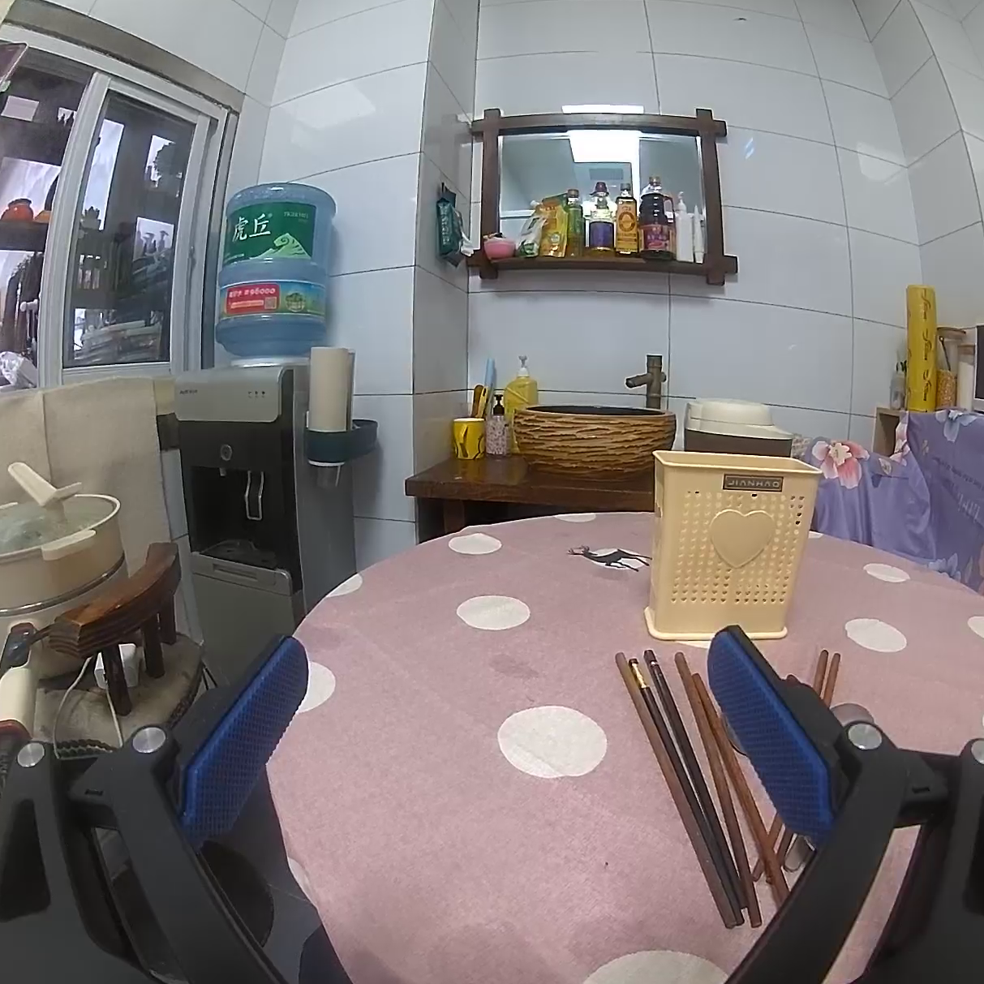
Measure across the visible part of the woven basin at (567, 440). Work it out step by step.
Physical size: about 15.1 cm
Opposite edges: (593, 479), (595, 406)
Size in pixels = sqrt((595 - 593)^2 + (479 - 406)^2) = 73 px
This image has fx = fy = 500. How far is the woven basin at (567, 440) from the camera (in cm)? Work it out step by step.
Depth = focal length * physical size / size in pixels = 500 * 15.1 / 73 = 103.4 cm
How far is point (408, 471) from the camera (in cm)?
113.3
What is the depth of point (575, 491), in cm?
99.1
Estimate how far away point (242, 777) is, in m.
0.069
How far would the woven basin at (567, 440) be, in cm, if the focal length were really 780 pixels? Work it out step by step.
Depth = focal length * physical size / size in pixels = 780 * 15.1 / 73 = 161.3 cm
